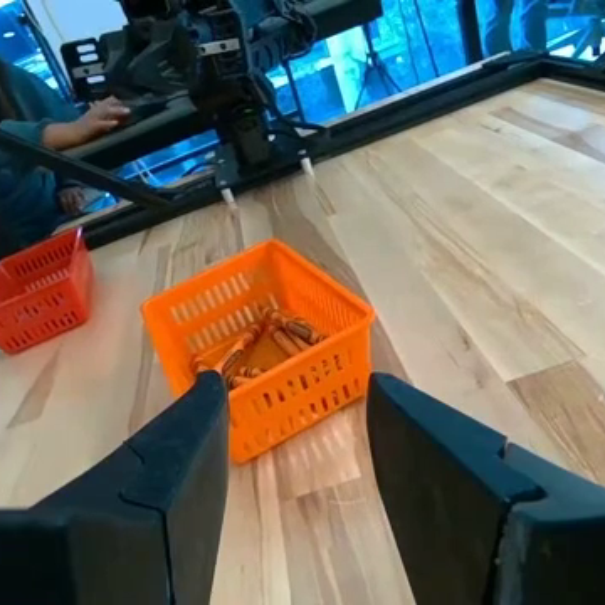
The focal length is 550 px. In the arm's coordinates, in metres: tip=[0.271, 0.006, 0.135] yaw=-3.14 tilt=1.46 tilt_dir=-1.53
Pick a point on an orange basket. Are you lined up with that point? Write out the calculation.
Orange basket: pixel (200, 313)
Going straight down, the gripper lands: below the picture
Error right in the picture ≈ -0.092 m
Error up in the picture ≈ 0.268 m
Picture right, in the arm's axes = (cos(yaw), sin(yaw)) = (cos(-3.14), sin(-3.14)) = (-1.000, -0.002)
Picture up, in the arm's axes = (-sin(yaw), cos(yaw)) = (0.002, -1.000)
Move = error right · picture right + error up · picture up = -0.092 · (-1.000, -0.002) + 0.268 · (0.002, -1.000) = (0.093, -0.268) m
New position = tip + move = (0.271, 0.006) + (0.093, -0.268) = (0.364, -0.262) m
Length of the move = √(0.093² + (-0.268)²) = 0.284 m
Lined up (within 0.02 m)? 0.284 ≥ 0.02, so no
